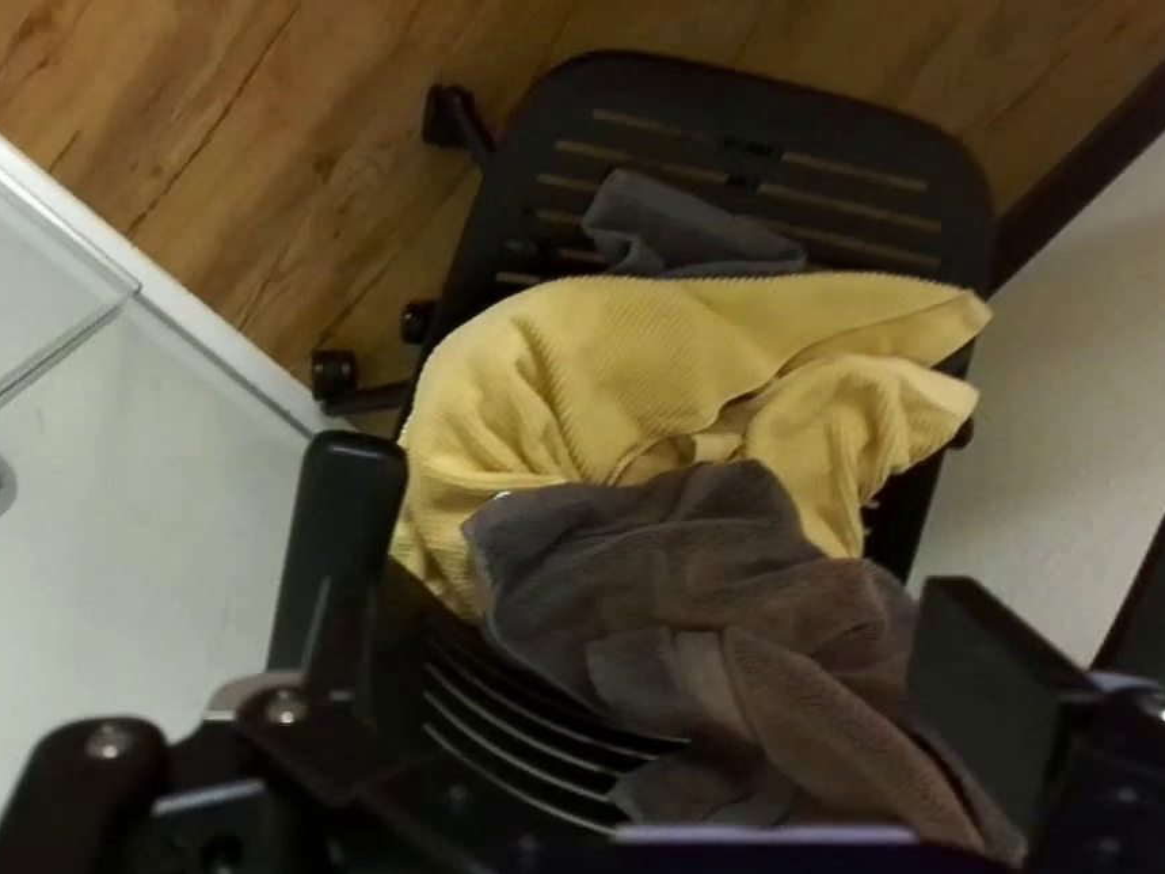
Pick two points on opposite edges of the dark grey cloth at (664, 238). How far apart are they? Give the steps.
True size ≈ 14.4 cm
Opposite edges: (589, 208), (760, 276)
Apparent size = √((760 − 589)² + (276 − 208)²) = 184 px
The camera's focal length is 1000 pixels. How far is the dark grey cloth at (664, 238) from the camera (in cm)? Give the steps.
Depth = focal length × true size / apparent size = 1000 × 14.4 / 184 = 78.3 cm
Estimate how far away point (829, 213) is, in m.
0.787
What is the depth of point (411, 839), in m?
0.087
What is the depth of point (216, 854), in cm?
11.4
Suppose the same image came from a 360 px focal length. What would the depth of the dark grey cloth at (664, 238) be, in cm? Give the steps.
Depth = focal length × true size / apparent size = 360 × 14.4 / 184 = 28.2 cm
